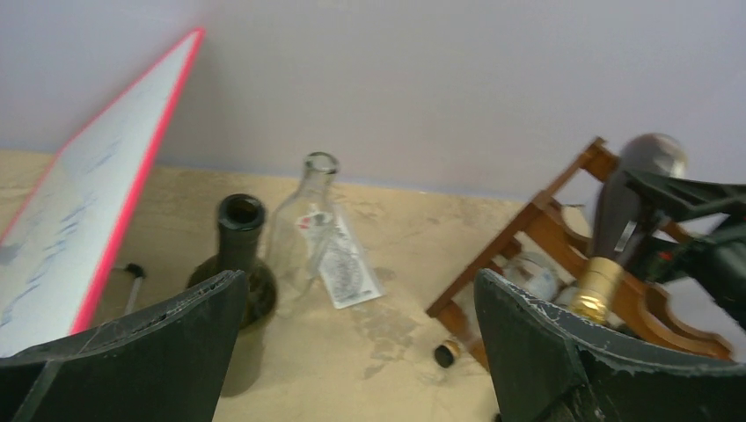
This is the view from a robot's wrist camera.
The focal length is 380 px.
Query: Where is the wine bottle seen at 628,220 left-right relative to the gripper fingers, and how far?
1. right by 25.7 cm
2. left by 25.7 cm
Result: 1
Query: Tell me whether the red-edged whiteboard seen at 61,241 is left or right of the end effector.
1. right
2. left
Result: 2
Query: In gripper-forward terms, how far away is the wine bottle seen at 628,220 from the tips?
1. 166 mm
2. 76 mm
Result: 1
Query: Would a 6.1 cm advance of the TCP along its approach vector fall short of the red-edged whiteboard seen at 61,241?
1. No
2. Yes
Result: 2
